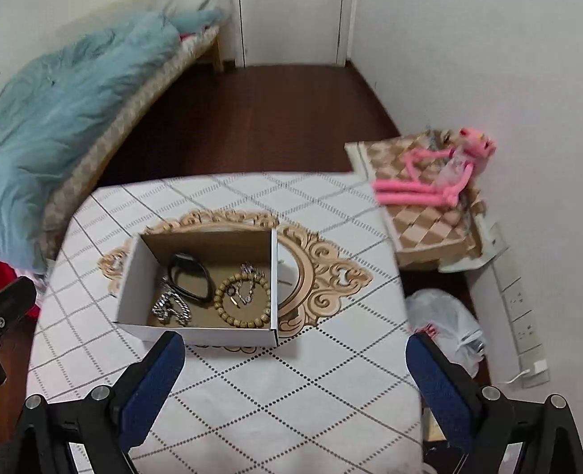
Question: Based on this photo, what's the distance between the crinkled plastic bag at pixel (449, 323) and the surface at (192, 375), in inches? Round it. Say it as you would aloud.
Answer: Twenty-four inches

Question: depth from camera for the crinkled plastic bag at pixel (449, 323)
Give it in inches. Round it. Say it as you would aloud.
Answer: Twenty-three inches

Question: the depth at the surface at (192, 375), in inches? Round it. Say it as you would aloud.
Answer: Eleven inches

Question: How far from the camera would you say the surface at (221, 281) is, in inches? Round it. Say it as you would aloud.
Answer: Fourteen inches

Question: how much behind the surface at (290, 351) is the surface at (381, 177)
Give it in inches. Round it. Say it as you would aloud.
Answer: Nineteen inches

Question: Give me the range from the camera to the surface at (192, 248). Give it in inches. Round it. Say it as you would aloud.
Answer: Thirteen inches

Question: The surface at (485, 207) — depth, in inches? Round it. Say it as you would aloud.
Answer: Twenty-five inches

